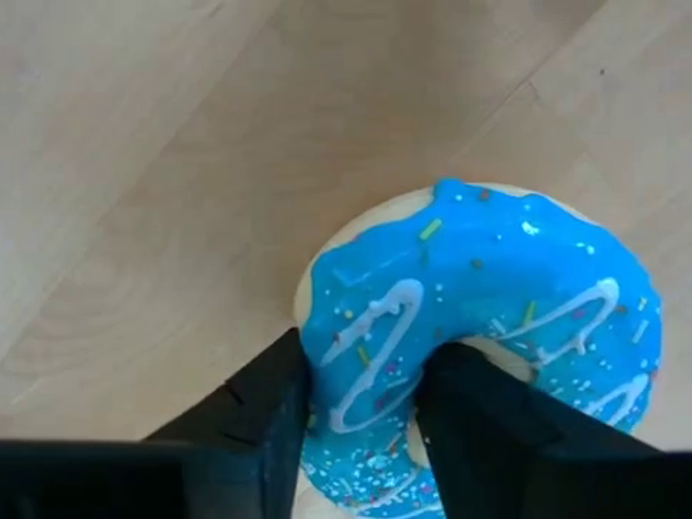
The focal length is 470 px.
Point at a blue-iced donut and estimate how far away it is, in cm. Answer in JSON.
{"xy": [486, 302], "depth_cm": 8.0}
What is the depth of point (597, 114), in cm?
10.5
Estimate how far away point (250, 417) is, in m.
0.064
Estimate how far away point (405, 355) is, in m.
0.082
